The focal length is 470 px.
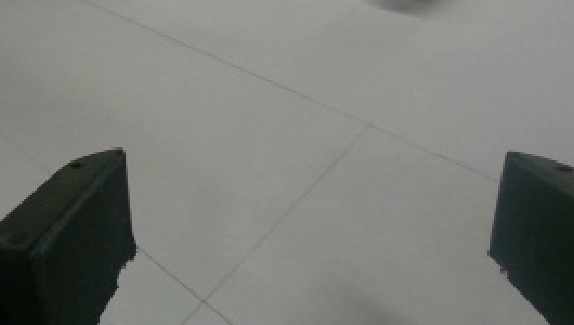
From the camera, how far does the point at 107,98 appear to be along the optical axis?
21.1cm

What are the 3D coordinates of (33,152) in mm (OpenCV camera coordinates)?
(-105, -4, 190)

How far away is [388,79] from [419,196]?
0.208ft

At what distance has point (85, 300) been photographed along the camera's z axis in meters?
0.077

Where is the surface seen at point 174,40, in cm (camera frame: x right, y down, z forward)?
(-5.8, -6.3, 23.8)

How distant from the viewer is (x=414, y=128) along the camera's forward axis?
18.3 cm

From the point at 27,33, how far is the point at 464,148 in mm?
235

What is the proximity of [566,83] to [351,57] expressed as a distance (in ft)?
0.288

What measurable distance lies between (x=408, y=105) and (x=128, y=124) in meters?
0.117

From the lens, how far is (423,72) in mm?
205

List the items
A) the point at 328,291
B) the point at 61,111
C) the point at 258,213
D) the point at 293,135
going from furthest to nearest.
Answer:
the point at 61,111 → the point at 293,135 → the point at 258,213 → the point at 328,291

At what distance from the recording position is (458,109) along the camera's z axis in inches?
7.41

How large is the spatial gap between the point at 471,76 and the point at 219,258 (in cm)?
13.0

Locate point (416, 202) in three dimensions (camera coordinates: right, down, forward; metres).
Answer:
(0.043, 0.013, 0.160)

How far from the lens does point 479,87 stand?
0.196 m

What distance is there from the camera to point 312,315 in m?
0.136

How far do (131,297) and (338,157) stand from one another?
0.284 feet

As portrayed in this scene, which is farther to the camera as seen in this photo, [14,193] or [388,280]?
[14,193]

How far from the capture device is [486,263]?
14.3 centimetres

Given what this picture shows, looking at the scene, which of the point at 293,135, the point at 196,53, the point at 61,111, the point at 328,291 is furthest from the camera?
the point at 196,53

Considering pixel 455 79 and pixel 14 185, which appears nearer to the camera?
pixel 14 185

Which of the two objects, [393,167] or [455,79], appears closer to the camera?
[393,167]

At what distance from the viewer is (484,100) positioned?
190mm
